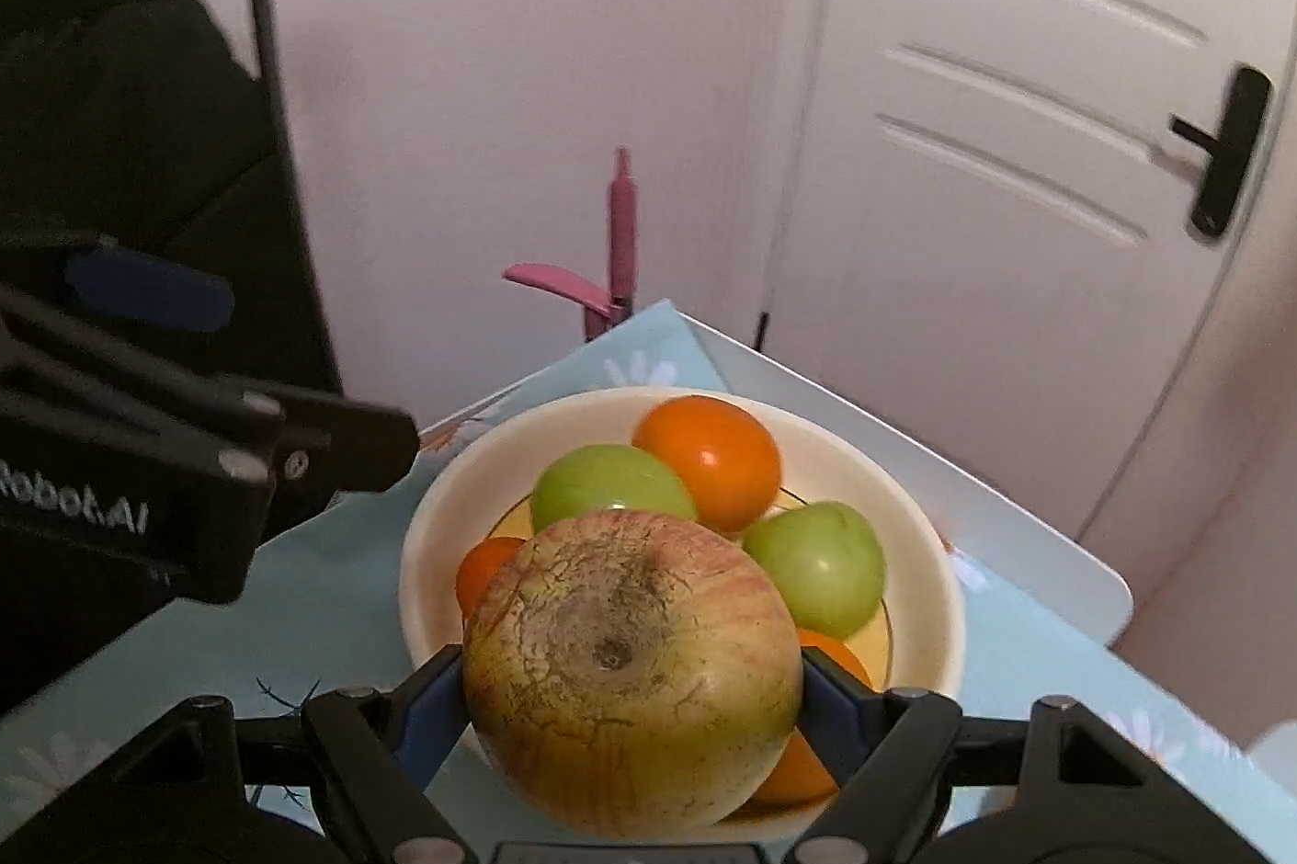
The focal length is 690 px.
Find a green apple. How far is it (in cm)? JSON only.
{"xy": [819, 553], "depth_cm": 21.6}
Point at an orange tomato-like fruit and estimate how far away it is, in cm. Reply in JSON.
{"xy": [717, 445], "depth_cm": 25.2}
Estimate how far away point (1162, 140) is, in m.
0.652
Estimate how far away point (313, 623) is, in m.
0.236
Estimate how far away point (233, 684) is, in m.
0.215
